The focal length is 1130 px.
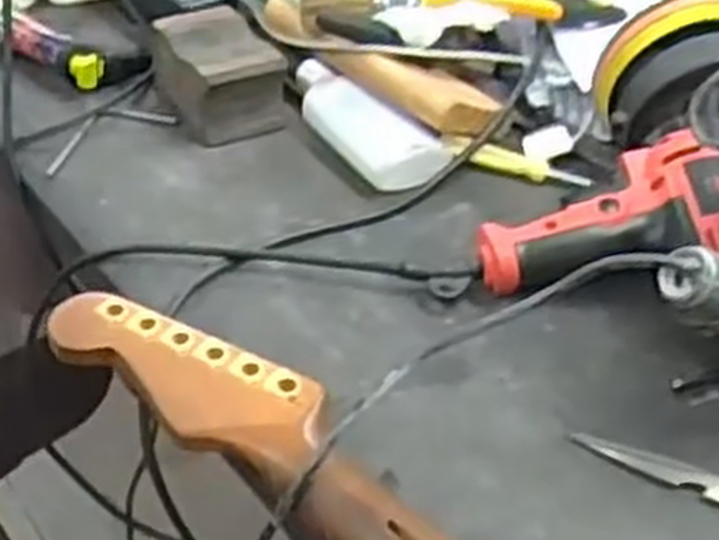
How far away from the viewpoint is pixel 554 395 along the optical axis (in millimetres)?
643

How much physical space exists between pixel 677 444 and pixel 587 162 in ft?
0.862

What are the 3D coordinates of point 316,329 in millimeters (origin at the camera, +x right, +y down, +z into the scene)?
(-26, 36, 676)

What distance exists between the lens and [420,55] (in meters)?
0.875

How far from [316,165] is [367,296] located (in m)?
0.152

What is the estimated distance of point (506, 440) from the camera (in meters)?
0.611

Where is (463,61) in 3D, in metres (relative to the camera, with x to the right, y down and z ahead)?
(0.075, -0.154, 0.889)

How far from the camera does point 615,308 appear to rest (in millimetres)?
709

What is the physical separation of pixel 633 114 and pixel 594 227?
0.371ft

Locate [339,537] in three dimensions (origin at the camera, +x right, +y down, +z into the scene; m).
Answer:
(-0.010, 0.130, 0.540)

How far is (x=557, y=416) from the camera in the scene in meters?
0.631

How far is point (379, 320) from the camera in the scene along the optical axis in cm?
68.7

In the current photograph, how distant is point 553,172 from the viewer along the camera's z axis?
31.70 inches

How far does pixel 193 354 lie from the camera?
617mm

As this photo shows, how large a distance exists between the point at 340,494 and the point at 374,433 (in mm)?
66

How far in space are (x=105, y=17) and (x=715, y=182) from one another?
532 millimetres

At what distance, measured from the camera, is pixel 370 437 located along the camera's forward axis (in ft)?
1.991

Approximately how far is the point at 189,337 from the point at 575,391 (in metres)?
0.219
